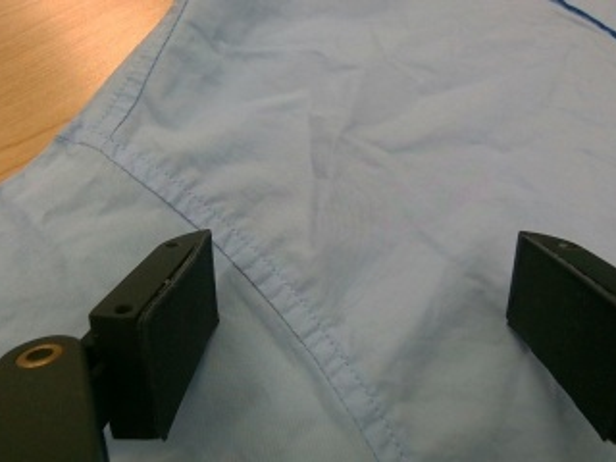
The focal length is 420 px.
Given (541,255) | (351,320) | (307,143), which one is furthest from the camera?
(307,143)

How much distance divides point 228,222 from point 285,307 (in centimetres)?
2.9

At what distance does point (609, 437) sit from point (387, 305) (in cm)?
4.9

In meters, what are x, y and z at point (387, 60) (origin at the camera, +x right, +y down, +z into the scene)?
(0.027, -0.058, 0.141)

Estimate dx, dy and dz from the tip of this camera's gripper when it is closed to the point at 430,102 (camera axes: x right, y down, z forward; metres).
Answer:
(0.025, -0.048, 0.018)

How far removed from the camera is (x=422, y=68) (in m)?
0.139

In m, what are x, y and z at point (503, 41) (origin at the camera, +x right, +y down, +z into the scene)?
(0.069, -0.067, 0.144)

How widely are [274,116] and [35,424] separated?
0.335ft

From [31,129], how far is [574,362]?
162 mm

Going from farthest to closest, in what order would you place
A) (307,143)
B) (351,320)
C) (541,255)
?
(307,143) > (351,320) > (541,255)

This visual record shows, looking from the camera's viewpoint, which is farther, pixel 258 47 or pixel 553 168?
pixel 258 47

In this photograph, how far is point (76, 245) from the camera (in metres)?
0.109

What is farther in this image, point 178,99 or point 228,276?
point 178,99

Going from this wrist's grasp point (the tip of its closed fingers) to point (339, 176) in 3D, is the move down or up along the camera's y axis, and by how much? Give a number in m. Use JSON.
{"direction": "up", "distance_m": 0.023}

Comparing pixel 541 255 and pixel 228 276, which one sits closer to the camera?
pixel 541 255

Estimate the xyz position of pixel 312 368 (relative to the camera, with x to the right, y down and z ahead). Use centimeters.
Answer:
(0.1, 3.1, 9.4)

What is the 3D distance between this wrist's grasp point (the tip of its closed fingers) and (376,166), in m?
0.028

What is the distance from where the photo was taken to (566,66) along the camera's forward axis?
5.40 inches

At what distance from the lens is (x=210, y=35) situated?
0.459 feet

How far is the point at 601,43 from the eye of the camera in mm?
142

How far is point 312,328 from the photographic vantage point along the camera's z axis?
9.9 centimetres

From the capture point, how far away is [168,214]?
11.5cm

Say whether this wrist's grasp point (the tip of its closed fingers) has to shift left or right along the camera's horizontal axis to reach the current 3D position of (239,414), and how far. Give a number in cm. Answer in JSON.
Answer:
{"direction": "left", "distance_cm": 2.9}

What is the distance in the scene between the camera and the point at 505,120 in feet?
0.417

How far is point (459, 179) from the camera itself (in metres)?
0.117

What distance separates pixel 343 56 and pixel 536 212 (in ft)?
0.264
